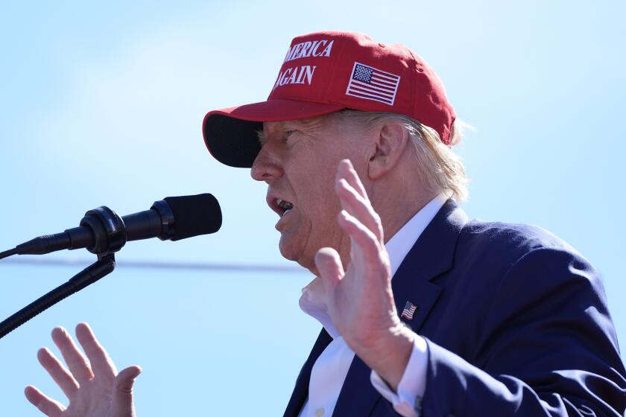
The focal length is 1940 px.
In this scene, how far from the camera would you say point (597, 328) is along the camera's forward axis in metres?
4.12

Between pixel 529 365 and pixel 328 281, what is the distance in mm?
676

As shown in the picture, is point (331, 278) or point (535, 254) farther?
point (535, 254)

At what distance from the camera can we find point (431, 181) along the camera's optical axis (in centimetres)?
600

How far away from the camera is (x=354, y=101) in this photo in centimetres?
614

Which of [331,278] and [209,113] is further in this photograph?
[209,113]

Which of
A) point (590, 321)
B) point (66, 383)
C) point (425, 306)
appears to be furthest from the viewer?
point (66, 383)

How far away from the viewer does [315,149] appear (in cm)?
624

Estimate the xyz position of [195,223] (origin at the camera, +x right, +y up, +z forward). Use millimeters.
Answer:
(-317, -41, 5227)

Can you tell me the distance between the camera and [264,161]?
6.46m

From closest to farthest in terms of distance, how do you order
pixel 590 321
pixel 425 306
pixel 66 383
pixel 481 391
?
pixel 481 391, pixel 590 321, pixel 425 306, pixel 66 383

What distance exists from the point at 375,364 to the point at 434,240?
1987 mm

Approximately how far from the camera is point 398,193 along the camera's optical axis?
5.93 m

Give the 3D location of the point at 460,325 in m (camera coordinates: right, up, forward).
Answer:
(0.35, -0.28, 4.57)

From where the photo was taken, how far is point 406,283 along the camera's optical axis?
5176mm

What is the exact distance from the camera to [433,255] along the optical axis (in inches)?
208

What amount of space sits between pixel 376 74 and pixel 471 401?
2866 millimetres

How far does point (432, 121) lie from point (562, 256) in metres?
1.81

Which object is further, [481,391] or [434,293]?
[434,293]

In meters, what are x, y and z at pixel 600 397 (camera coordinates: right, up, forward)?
(0.59, -0.39, 3.97)

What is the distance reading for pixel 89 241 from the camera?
460 cm

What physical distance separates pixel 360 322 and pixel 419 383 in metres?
0.20

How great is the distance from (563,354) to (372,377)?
568 mm
